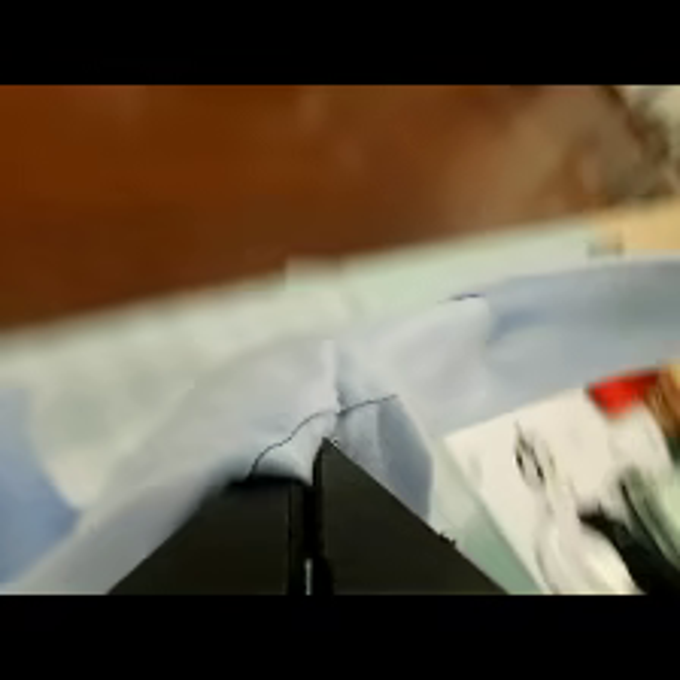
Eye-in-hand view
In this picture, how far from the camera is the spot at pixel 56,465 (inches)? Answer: 24.8in
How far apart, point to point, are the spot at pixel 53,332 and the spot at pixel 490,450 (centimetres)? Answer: 63.3cm
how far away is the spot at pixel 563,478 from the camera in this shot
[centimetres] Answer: 113.0cm
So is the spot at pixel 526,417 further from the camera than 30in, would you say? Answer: Yes
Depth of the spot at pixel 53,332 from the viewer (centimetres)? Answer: 68.1cm
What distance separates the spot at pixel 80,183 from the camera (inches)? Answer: 28.7in
